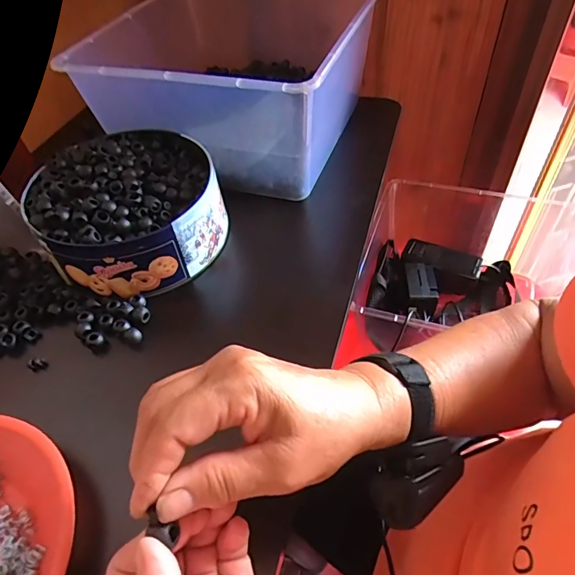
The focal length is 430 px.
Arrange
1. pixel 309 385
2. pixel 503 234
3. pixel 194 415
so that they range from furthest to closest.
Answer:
pixel 503 234, pixel 309 385, pixel 194 415

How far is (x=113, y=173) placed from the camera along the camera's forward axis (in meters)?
0.425

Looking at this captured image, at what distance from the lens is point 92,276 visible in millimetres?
393

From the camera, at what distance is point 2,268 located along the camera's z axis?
43.1cm

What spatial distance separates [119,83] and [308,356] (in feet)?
1.251

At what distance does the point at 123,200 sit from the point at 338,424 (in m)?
0.297

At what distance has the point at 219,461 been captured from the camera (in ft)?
0.658

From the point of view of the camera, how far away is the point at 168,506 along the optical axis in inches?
7.60

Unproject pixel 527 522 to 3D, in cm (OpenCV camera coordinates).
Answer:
(11.5, 11.3, 20.7)

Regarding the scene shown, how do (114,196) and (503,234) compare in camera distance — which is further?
(503,234)

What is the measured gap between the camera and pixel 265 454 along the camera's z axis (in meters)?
0.200

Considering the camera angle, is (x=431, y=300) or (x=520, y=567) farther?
(x=431, y=300)

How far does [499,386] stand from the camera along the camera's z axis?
0.987 feet

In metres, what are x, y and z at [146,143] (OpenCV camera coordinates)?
(-0.157, -0.159, 0.477)

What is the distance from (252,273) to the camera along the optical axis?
1.832ft

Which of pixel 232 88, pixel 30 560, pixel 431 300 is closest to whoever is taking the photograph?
pixel 30 560

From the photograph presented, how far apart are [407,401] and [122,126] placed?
0.431 meters

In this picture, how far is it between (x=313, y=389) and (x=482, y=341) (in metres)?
0.158

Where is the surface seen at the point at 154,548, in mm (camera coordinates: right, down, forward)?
(-57, 112, 185)

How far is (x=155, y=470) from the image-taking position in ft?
0.628

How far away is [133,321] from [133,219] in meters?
0.093

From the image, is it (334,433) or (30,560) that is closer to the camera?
(334,433)

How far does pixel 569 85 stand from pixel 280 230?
7.890 feet
